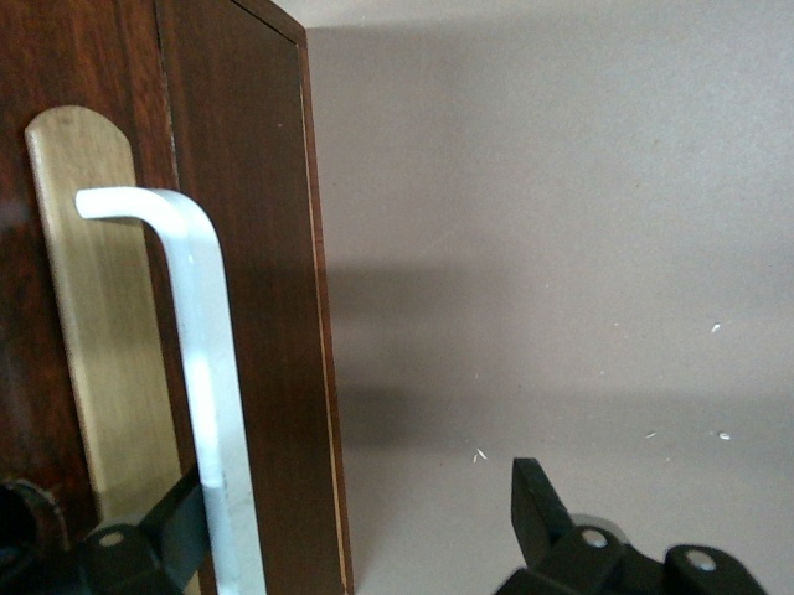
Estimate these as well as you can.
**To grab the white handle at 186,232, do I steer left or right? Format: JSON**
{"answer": "left"}

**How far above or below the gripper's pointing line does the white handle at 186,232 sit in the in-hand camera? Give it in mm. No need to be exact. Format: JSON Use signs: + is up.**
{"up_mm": 83}

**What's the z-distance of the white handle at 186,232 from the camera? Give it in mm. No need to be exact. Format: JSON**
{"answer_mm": 119}

